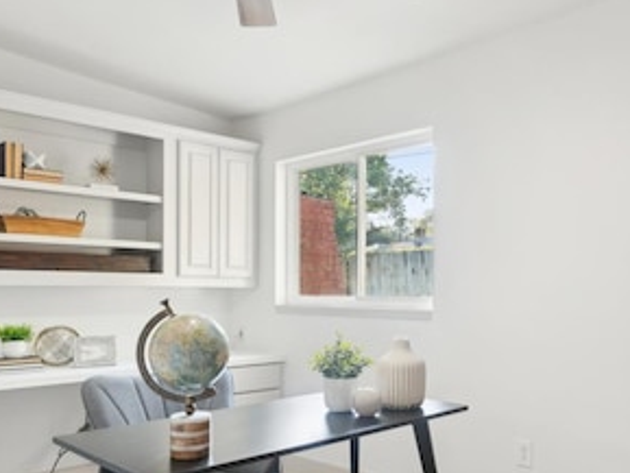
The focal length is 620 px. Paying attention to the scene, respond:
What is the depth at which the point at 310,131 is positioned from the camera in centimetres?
410

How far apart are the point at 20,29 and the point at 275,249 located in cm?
188

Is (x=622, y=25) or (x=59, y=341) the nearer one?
(x=622, y=25)

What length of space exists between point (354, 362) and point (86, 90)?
2.63 metres

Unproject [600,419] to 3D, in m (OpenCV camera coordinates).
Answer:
(1.23, 0.79, 2.47)

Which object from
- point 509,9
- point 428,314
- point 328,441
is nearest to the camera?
point 328,441

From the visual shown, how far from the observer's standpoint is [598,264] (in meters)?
2.53

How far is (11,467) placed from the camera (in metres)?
3.60

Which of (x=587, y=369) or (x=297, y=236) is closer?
(x=587, y=369)

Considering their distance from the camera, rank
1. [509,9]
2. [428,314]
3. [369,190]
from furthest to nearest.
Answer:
[369,190], [428,314], [509,9]

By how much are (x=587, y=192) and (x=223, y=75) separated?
223 cm

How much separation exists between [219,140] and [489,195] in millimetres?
2003

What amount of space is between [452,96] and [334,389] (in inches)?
67.6

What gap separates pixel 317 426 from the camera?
2.06 m

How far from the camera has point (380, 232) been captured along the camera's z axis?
3733 mm

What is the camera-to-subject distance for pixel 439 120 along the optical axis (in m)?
3.27

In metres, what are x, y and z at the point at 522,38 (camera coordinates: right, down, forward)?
(1.00, -0.94, 2.91)

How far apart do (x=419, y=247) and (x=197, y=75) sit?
168cm

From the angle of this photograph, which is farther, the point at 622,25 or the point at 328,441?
the point at 622,25

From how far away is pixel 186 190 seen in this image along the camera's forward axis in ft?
13.4

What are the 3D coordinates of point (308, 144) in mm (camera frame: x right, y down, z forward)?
(-13, -584, 4108)

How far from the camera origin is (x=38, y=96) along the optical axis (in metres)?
3.71

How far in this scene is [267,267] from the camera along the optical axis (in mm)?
4342
